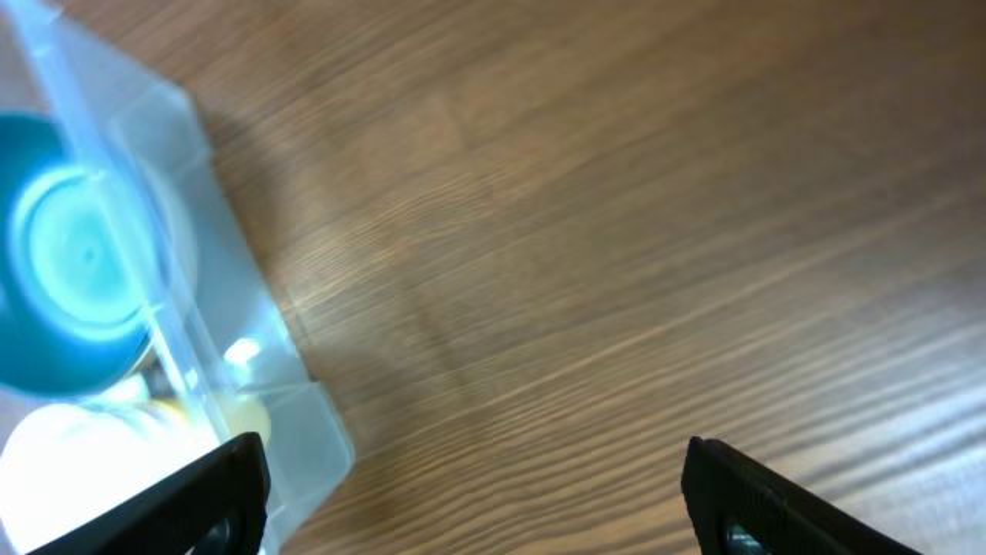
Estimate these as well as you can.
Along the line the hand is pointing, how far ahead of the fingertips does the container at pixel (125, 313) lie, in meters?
Estimated 0.27 m.
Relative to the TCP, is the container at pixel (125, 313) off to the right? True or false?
false
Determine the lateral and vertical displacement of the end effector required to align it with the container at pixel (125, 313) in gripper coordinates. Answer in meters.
Shift 0.29 m left and 0.12 m down.
